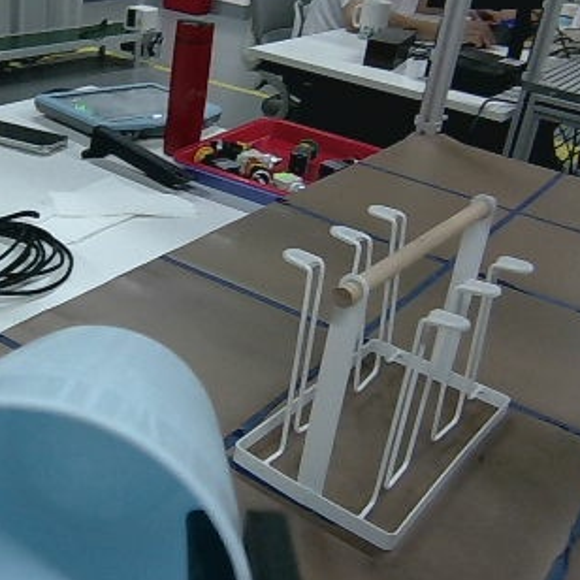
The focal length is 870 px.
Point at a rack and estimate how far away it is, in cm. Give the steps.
Pixel: (338, 413)
Edge pixels: (346, 528), (418, 237)
Size in pixels = √((418 - 346)² + (528 - 237)²) = 300 px
True size ≈ 20.5 cm
Depth = focal length × true size / size in pixels = 870 × 20.5 / 300 = 59.5 cm
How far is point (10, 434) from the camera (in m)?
0.212
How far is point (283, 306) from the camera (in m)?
0.880
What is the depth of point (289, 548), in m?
0.142
